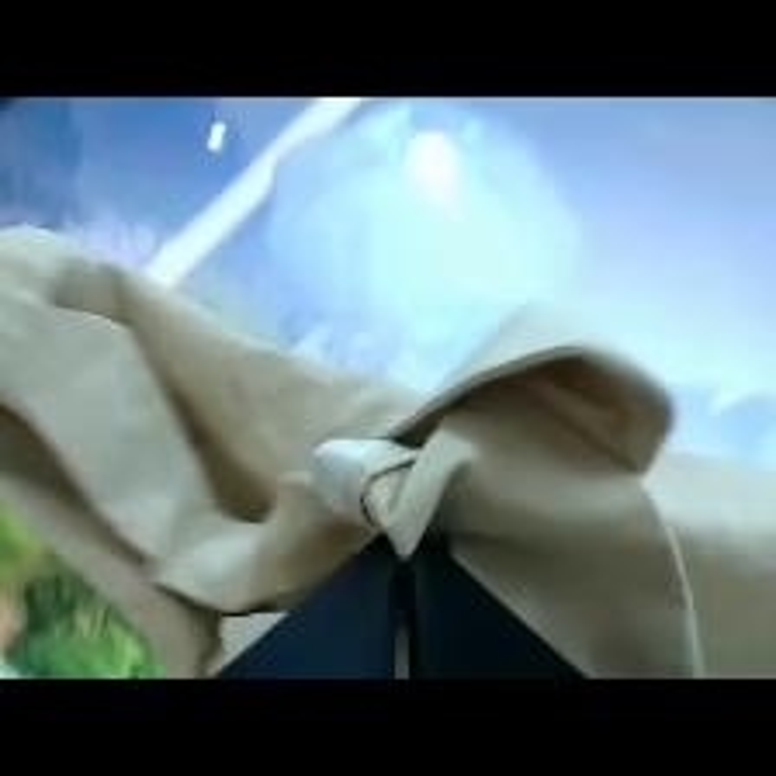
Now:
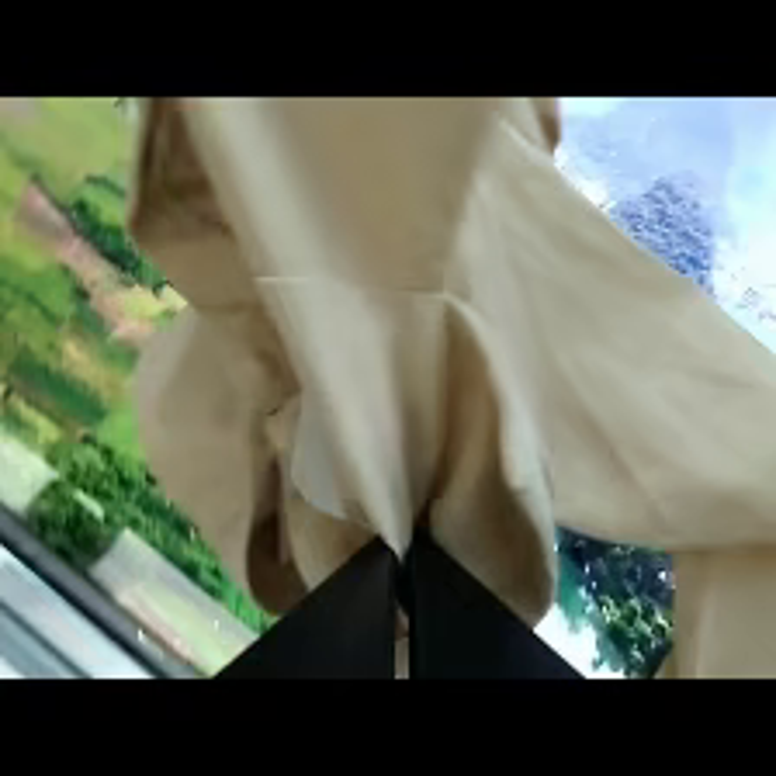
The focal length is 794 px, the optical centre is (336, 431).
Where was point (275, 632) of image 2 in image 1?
on the gripper
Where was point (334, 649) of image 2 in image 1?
on the gripper
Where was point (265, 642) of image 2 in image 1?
on the gripper
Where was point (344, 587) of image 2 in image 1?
on the gripper
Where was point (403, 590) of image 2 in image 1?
on the gripper
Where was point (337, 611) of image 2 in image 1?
on the gripper
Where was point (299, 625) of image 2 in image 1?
on the gripper
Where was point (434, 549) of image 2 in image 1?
on the gripper
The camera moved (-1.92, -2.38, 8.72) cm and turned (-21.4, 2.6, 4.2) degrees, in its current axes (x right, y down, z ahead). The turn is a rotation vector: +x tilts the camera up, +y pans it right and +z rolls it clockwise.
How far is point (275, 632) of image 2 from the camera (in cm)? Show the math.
Match in image 1: it moves with the camera, so can't triangulate
Estimated depth ≈ 11.6 cm
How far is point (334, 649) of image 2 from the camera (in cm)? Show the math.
Match in image 1: it moves with the camera, so can't triangulate
Estimated depth ≈ 11.1 cm
